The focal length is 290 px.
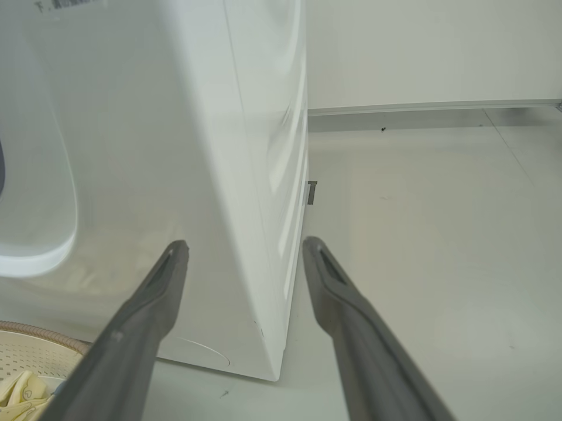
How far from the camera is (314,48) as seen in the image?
0.64 metres

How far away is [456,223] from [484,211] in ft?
0.20

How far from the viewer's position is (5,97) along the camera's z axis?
133 mm

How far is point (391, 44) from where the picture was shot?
0.63 m

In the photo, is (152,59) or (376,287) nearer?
(152,59)

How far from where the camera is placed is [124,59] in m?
0.10

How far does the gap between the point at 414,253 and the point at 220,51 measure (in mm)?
477

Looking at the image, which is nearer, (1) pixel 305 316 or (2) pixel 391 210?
(1) pixel 305 316

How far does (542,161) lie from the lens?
0.65 metres

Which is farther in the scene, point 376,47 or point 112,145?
point 376,47

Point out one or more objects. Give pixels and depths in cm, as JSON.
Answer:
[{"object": "big glossy white washing machine", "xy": [136, 147], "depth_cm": 12.3}]

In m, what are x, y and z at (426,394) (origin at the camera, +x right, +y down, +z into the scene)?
(0.029, 0.038, 0.062)

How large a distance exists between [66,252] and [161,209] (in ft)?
0.40

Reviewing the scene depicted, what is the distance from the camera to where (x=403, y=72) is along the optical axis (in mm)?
665

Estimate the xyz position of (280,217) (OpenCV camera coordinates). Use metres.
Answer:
(-0.001, 0.006, 0.281)

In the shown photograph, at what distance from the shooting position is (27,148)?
0.16 metres

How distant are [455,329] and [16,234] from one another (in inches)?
20.68

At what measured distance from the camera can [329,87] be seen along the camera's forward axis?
694 mm
